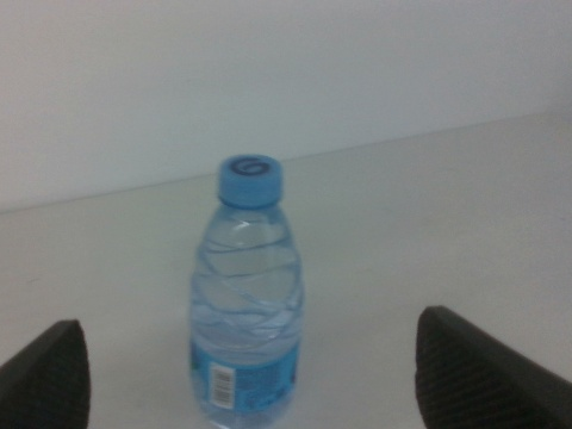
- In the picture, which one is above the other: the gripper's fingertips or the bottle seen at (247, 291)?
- the bottle seen at (247, 291)
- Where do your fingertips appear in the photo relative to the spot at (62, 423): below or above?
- above
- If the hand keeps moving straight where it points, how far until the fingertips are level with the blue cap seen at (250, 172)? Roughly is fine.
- 6 in
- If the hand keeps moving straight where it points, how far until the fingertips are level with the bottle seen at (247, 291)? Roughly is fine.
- 6 in
